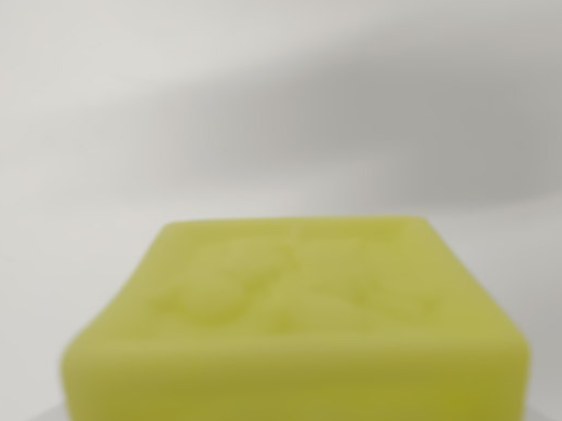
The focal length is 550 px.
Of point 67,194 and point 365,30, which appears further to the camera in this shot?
point 67,194

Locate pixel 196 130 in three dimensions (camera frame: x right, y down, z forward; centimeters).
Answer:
(-3.5, -3.4, 23.1)

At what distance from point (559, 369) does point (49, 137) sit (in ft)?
0.813

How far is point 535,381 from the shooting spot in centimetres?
24.9

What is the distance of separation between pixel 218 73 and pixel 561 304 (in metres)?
0.179

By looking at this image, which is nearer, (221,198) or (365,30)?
(365,30)

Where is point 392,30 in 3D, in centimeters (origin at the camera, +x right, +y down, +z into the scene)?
(4.4, -7.1, 21.6)

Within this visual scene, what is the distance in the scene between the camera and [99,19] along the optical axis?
223 mm

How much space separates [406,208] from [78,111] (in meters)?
0.144

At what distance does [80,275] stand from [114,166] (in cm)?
5.3

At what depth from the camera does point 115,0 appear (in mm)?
221

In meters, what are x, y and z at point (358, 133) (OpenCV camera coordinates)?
(0.032, -0.032, 0.227)

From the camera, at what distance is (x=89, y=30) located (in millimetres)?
224

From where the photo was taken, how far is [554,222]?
231mm

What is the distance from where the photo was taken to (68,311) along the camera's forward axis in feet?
0.838

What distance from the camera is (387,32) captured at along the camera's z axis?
21.7 cm

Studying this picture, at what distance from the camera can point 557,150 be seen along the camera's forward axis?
0.223 m

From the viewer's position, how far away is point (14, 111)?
0.235 m

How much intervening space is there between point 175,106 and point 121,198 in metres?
0.047

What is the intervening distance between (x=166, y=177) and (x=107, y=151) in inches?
1.05
